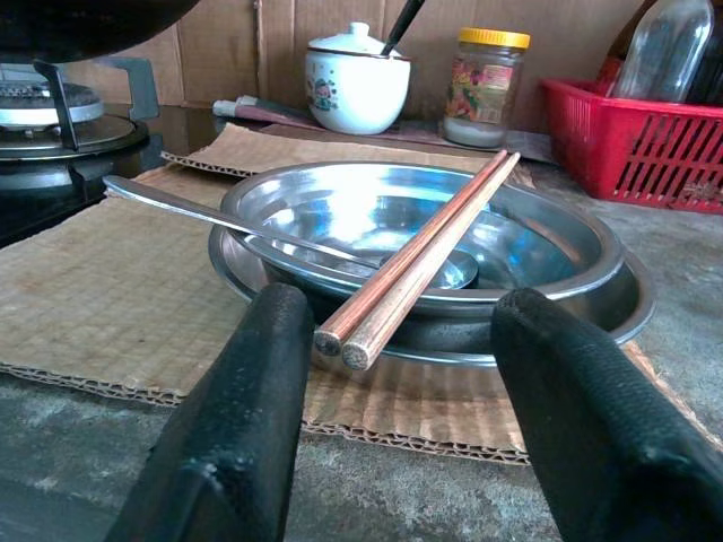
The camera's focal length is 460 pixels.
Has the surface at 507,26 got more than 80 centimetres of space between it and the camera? No
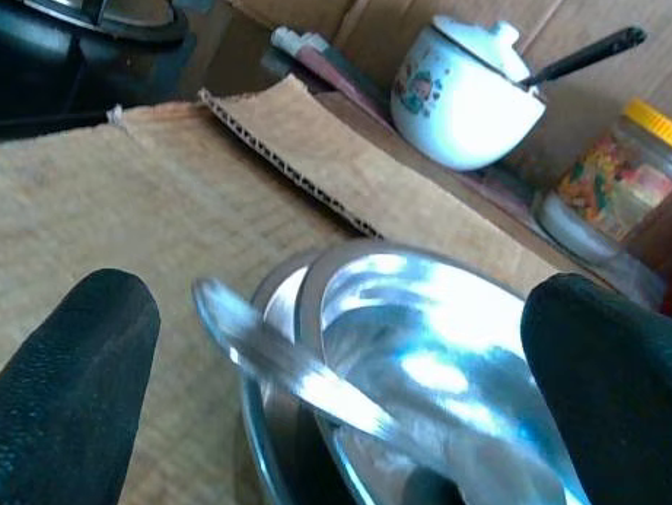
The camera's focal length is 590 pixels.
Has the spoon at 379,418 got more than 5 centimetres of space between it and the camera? Yes
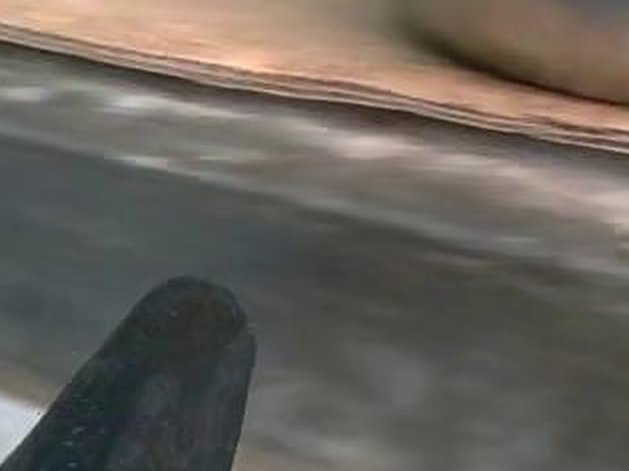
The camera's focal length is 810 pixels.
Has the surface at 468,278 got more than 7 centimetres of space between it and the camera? Yes
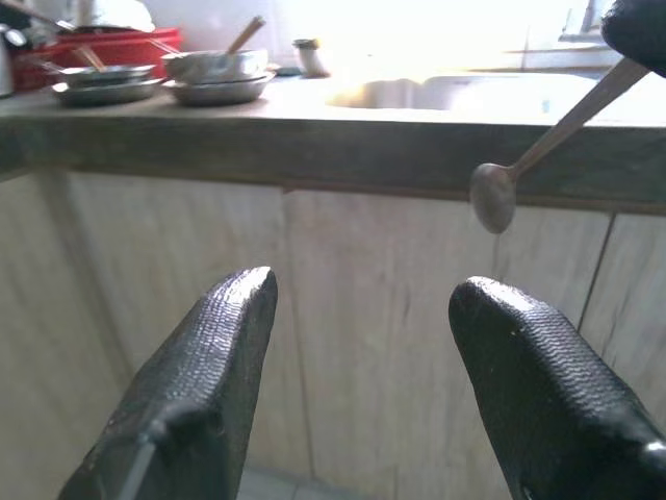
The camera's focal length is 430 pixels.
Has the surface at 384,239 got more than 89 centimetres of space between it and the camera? No
